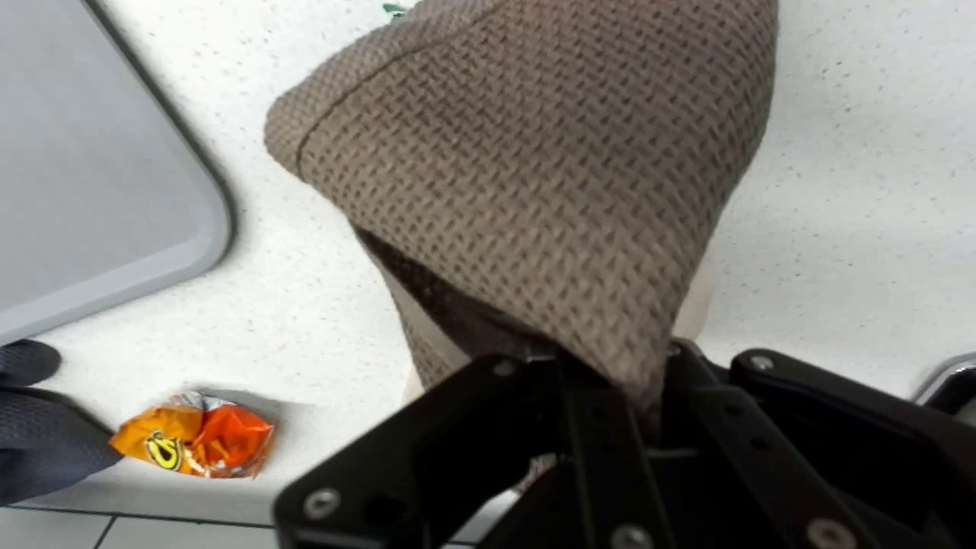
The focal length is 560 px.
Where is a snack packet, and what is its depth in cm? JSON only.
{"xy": [194, 435], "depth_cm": 43.2}
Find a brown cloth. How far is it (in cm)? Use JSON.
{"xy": [523, 134], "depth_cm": 14.1}
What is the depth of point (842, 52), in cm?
32.2
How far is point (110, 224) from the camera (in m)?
0.378
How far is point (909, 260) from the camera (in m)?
0.401
